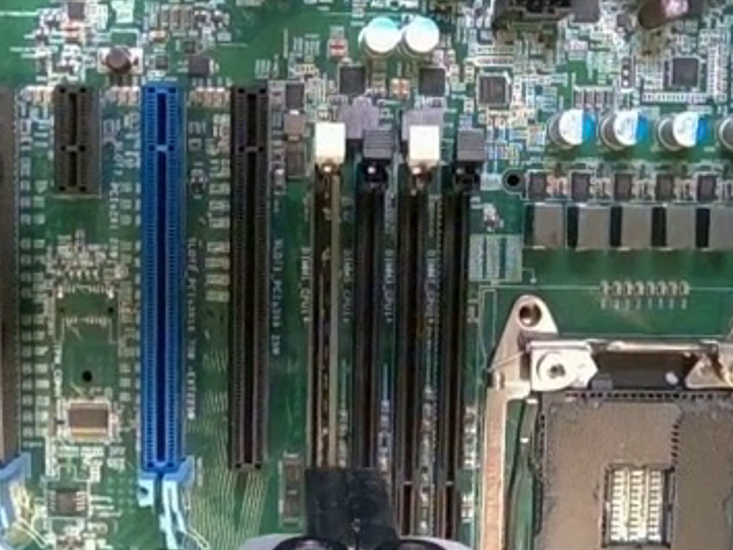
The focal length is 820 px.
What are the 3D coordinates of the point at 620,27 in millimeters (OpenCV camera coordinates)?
(60, -59, 199)

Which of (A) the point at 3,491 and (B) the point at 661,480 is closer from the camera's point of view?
(A) the point at 3,491

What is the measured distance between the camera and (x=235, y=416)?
189 mm

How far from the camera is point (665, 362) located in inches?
8.08

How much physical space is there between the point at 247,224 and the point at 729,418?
12.6 centimetres

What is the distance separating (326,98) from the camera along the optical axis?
0.632 feet

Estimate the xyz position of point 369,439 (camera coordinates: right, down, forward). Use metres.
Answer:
(0.000, 0.039, 0.197)

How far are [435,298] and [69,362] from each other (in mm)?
90

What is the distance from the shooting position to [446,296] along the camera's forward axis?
0.195 metres

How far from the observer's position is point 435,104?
19.5cm

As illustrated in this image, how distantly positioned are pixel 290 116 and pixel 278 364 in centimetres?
5.9

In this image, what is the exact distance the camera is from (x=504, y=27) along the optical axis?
0.196 metres

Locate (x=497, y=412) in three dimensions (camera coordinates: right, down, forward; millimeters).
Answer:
(31, 33, 201)

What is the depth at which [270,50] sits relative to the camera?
191 millimetres

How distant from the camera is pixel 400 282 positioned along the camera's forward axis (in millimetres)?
194

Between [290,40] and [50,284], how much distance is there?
82 mm

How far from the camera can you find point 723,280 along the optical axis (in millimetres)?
206

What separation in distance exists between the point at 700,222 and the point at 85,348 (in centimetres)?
14.9

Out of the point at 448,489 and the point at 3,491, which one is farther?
the point at 448,489

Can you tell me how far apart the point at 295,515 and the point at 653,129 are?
12.7 cm
